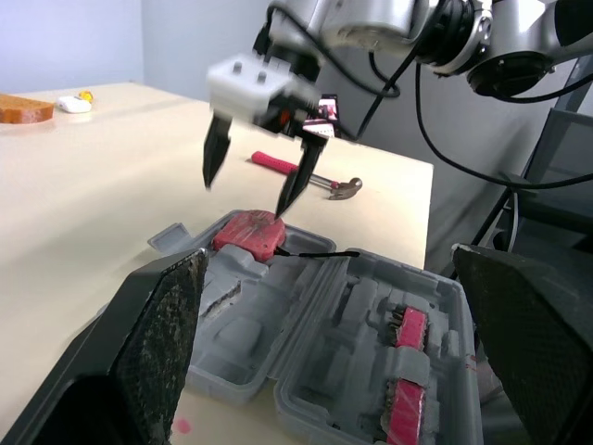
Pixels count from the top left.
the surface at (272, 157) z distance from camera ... 22in
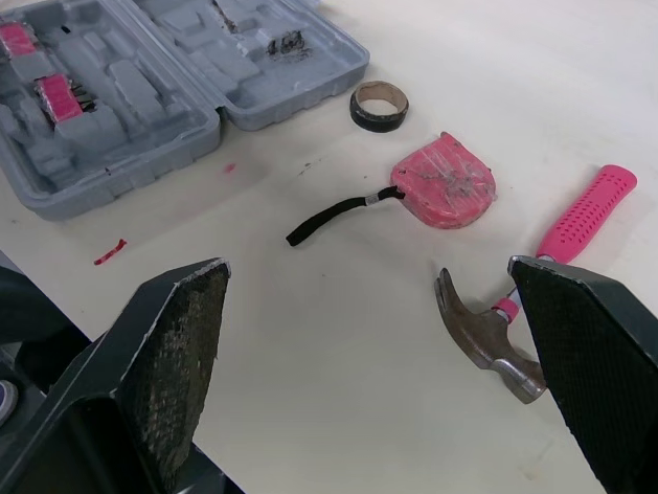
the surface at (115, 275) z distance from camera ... 9in
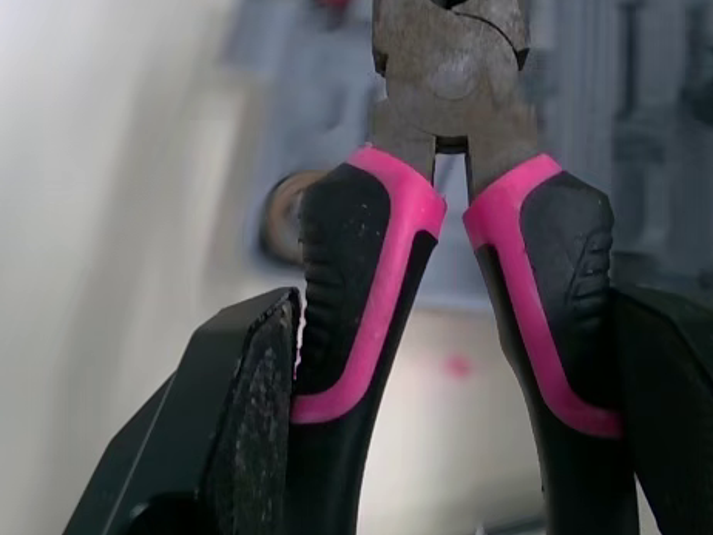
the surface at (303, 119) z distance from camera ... 9in
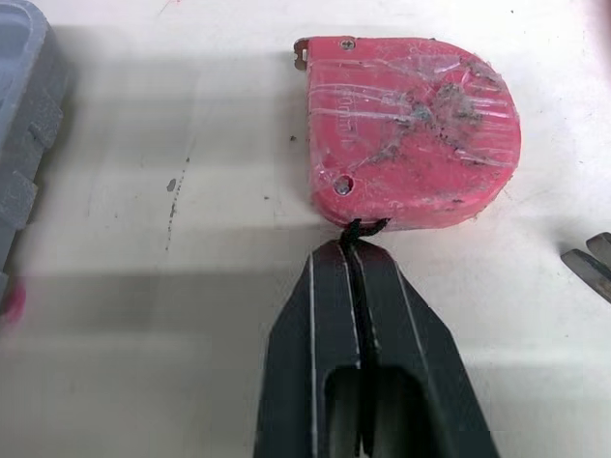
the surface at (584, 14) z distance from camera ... 5in
